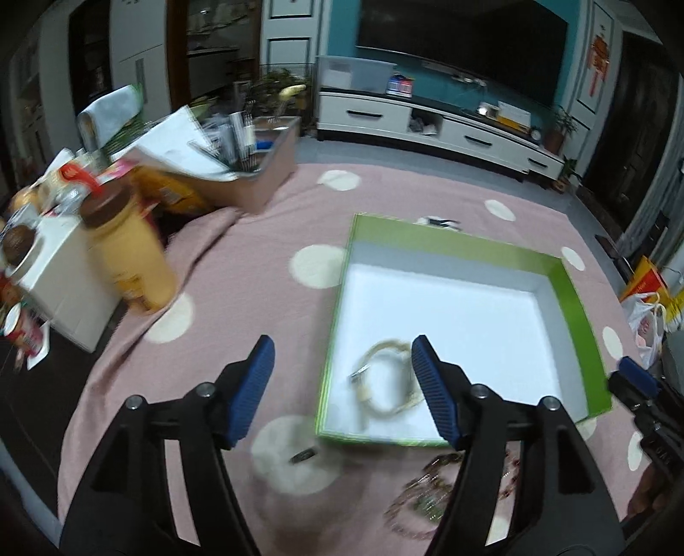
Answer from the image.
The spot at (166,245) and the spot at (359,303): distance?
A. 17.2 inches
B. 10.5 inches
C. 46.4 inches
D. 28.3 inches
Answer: B. 10.5 inches
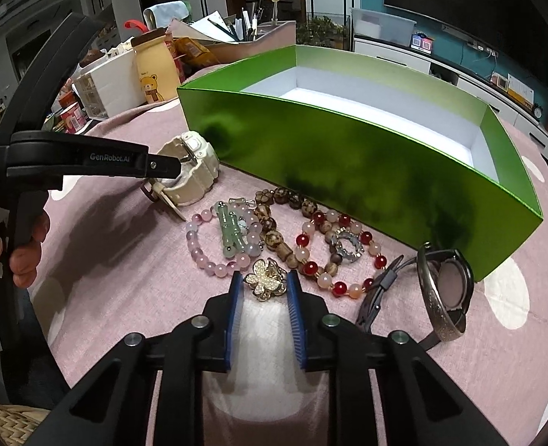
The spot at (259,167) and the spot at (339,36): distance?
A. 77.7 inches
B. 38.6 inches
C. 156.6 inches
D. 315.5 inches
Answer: A. 77.7 inches
